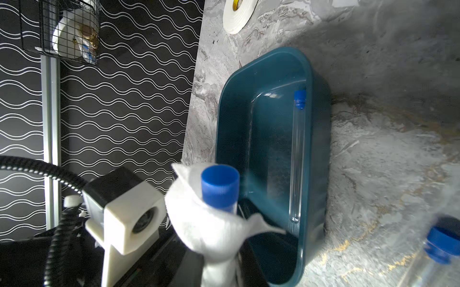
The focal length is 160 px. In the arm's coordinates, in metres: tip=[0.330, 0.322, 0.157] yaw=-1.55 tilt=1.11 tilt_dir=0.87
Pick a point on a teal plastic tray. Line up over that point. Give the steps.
Teal plastic tray: at (256, 105)
Spot straight below the gripper: (308, 212)
Gap right in the image ≈ -0.110 m
Gap up in the image ≈ 0.142 m
Image right, in the arm's axes = (cos(yaw), sin(yaw)) = (cos(-1.55), sin(-1.55)) = (0.021, -1.000)
Image up, in the arm's axes = (-sin(yaw), cos(yaw)) = (1.000, 0.021)
Move = gap right × image right + gap up × image up = -0.110 × (0.021, -1.000) + 0.142 × (1.000, 0.021) = (0.140, 0.113) m
Goal = tip + move = (0.330, 0.322) + (0.140, 0.113) = (0.470, 0.435) m
Length of the move = √(0.140² + 0.113²) = 0.180 m
Lined up before the move (within 0.02 m)? 0.180 ≥ 0.02, so no
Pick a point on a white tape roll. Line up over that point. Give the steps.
White tape roll: at (235, 18)
Spot straight below the gripper: (308, 212)
Gap right in the image ≈ -0.154 m
Gap up in the image ≈ 0.339 m
Image right, in the arm's axes = (cos(yaw), sin(yaw)) = (cos(-1.55), sin(-1.55)) = (0.021, -1.000)
Image up, in the arm's axes = (-sin(yaw), cos(yaw)) = (1.000, 0.021)
Move = gap right × image right + gap up × image up = -0.154 × (0.021, -1.000) + 0.339 × (1.000, 0.021) = (0.336, 0.161) m
Goal = tip + move = (0.330, 0.322) + (0.336, 0.161) = (0.666, 0.483) m
Length of the move = √(0.336² + 0.161²) = 0.373 m
Lined up before the move (within 0.02 m)? 0.373 ≥ 0.02, so no
